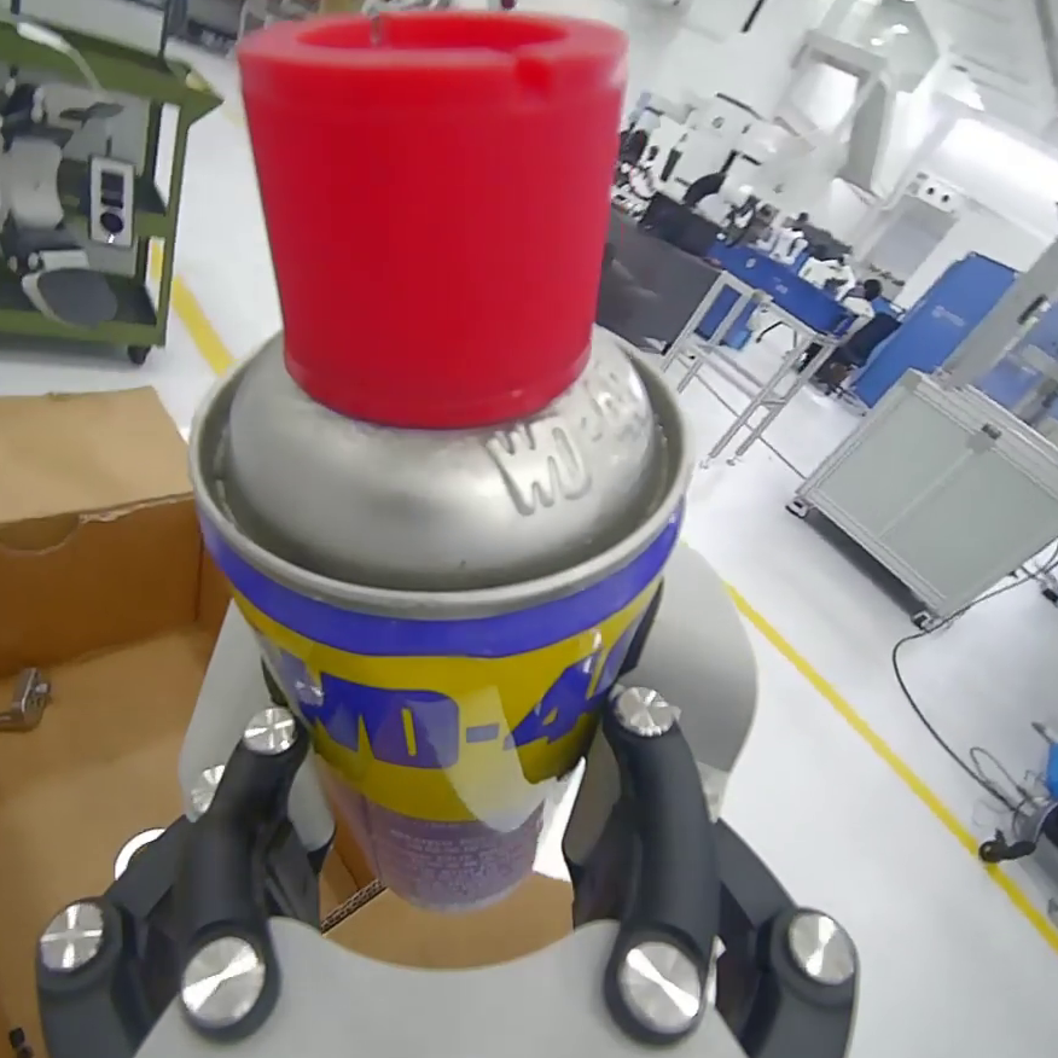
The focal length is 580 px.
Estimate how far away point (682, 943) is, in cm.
6.1
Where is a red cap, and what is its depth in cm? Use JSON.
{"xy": [434, 160], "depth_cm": 4.6}
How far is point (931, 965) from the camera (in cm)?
132.4
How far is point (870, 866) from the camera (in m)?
1.478
